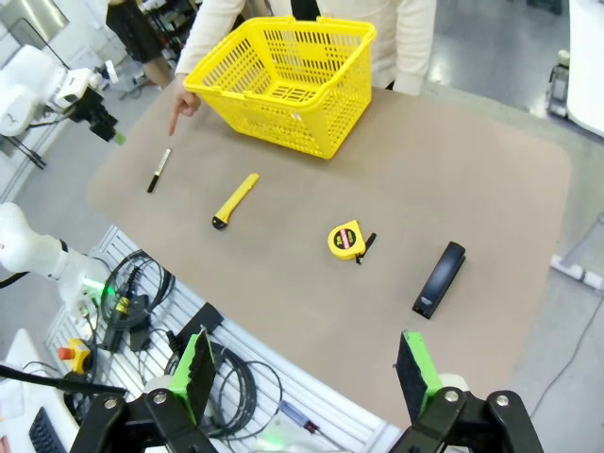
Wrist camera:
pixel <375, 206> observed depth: 610 mm
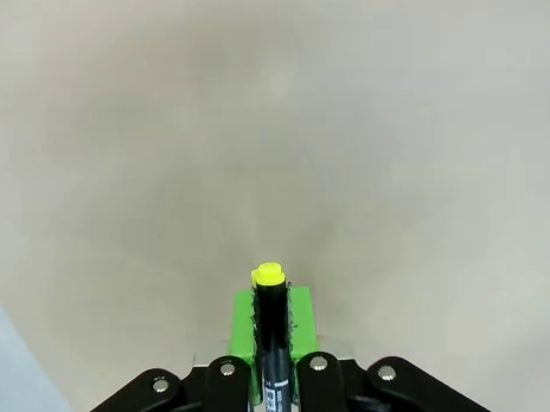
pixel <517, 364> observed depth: 213 mm
